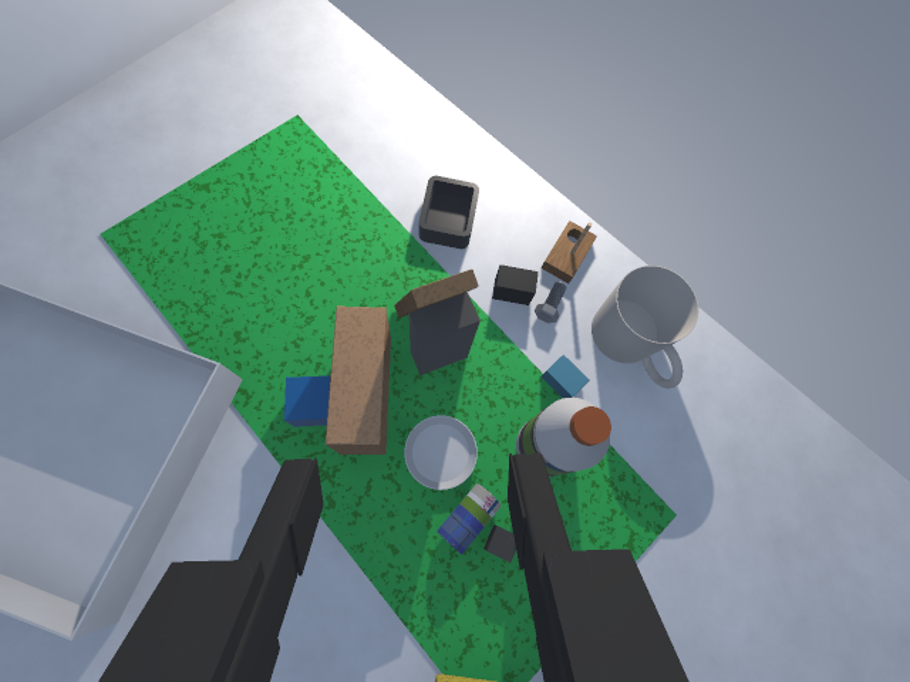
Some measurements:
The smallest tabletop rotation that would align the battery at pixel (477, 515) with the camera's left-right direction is 48 deg.
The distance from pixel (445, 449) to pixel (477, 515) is 8cm.
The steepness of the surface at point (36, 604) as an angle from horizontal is 90 deg.
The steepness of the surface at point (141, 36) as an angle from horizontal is 90 deg.
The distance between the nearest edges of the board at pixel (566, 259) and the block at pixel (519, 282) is 3cm.
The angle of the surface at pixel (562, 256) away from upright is 90 deg.
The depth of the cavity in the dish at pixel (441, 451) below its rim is 1cm.
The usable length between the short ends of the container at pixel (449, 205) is 6cm.
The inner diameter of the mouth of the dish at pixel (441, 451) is 7cm.
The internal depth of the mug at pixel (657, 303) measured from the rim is 8cm.
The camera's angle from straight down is 19 deg.
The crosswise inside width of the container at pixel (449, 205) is 5cm.
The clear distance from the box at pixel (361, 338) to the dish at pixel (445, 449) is 2cm.
